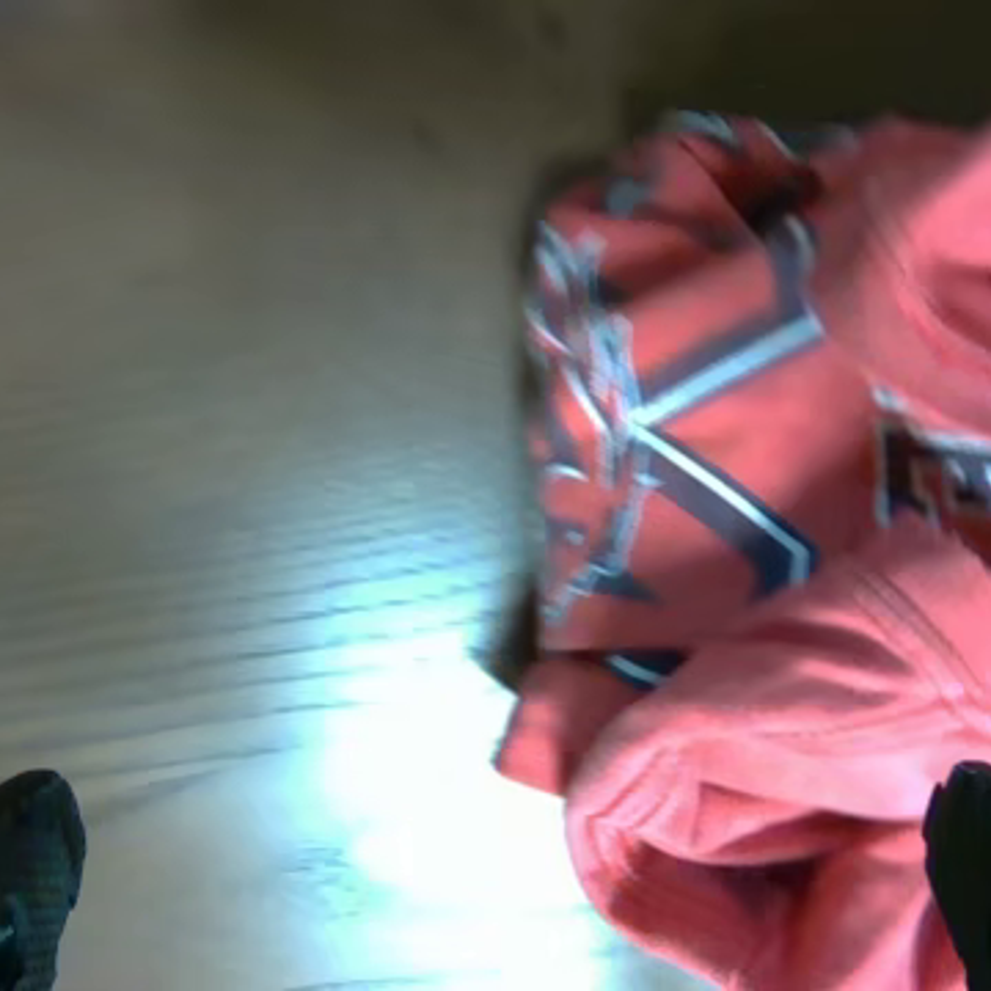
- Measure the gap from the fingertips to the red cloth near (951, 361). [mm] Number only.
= 121
